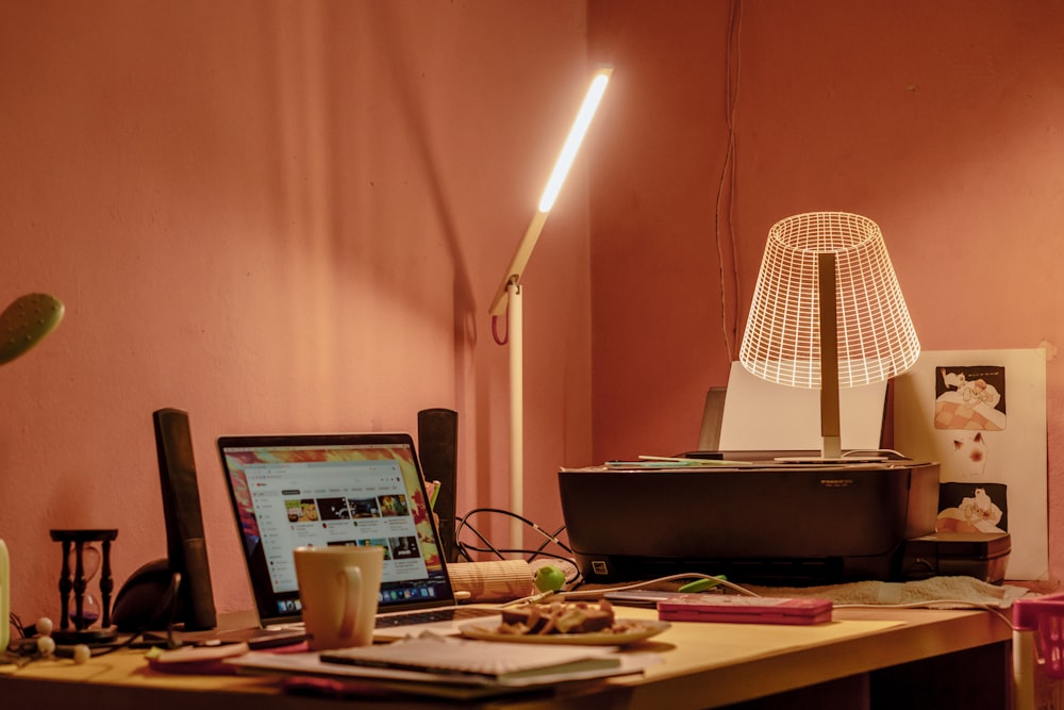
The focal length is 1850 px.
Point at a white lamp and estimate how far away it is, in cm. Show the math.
Position in the image: (515, 313)
Edge pixels: (511, 543), (596, 70)
Size in the image = √((596 − 511)² + (543 − 70)²) = 481 px
Real size ≈ 61.6 cm
Distance from the camera = focal length × real size / size in the image = 1850 × 61.6 / 481 = 236.9 cm
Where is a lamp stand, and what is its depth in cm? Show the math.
Position in the image: (517, 413)
Edge pixels: (515, 279), (517, 556)
Size in the image = √((517 − 515)² + (556 − 279)²) = 277 px
Real size ≈ 35.8 cm
Distance from the camera = focal length × real size / size in the image = 1850 × 35.8 / 277 = 239.1 cm
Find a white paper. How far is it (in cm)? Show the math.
Position in the image: (795, 415)
Edge pixels: (725, 413), (882, 417)
Size in the image = √((882 − 725)² + (417 − 413)²) = 157 px
Real size ≈ 19.9 cm
Distance from the camera = focal length × real size / size in the image = 1850 × 19.9 / 157 = 234.5 cm
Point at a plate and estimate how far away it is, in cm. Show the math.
Position in the image: (569, 638)
Edge pixels: (465, 636), (669, 625)
Size in the image = √((669 − 465)² + (636 − 625)²) = 204 px
Real size ≈ 18.0 cm
Distance from the camera = focal length × real size / size in the image = 1850 × 18.0 / 204 = 163.2 cm
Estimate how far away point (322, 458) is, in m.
1.87
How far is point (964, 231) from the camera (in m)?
2.40
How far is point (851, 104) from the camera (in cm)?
249.6
